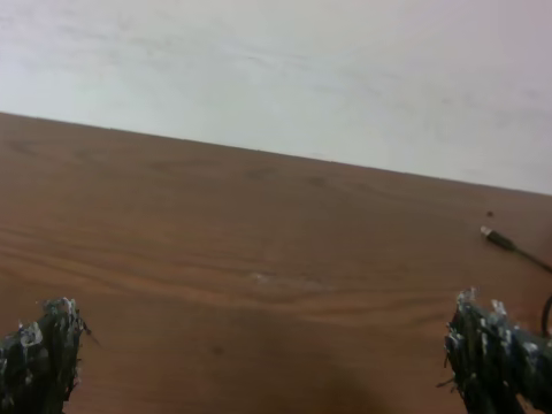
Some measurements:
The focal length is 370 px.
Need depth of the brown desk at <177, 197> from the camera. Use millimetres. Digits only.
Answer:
456
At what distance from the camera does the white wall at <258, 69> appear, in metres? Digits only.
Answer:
0.554
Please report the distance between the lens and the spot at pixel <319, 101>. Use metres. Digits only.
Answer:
0.580
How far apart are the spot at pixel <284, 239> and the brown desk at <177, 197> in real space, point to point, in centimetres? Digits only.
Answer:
14.4
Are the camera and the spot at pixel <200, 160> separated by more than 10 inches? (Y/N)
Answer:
Y.
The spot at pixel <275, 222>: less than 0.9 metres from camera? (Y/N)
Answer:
Y.
